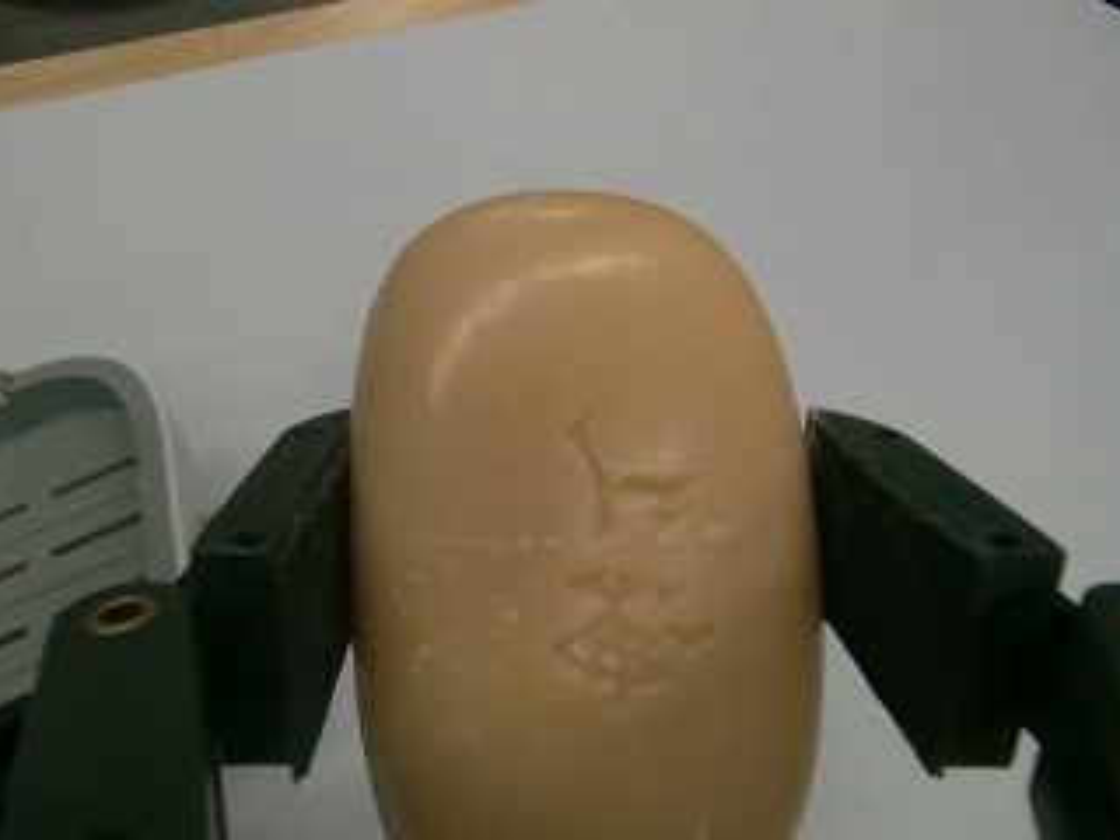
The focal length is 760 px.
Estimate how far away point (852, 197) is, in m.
0.329
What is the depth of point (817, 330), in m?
0.280
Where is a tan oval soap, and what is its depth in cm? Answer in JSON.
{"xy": [589, 617], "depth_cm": 7.8}
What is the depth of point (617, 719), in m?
0.077
